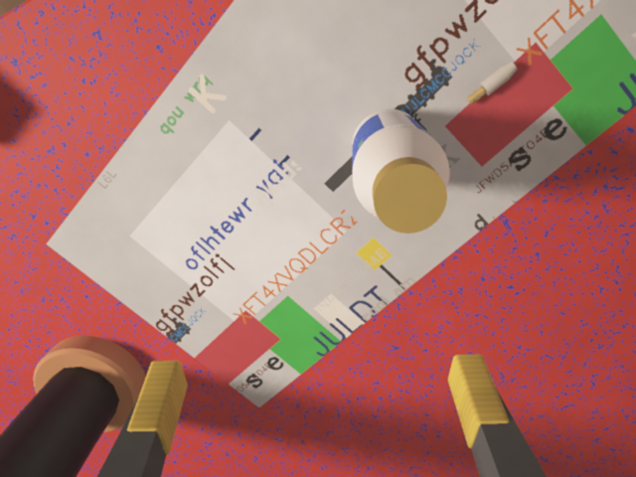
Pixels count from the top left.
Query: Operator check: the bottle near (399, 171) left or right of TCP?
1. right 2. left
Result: 1.
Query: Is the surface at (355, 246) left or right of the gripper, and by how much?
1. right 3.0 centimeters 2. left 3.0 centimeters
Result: 1.
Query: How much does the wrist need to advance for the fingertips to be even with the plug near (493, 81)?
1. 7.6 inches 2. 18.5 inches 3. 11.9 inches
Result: 1.
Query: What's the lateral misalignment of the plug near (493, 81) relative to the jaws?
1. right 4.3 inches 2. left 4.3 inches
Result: 1.
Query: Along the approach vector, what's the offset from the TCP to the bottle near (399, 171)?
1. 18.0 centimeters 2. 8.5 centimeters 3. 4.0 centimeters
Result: 2.
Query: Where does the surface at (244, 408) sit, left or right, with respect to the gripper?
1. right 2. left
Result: 2.
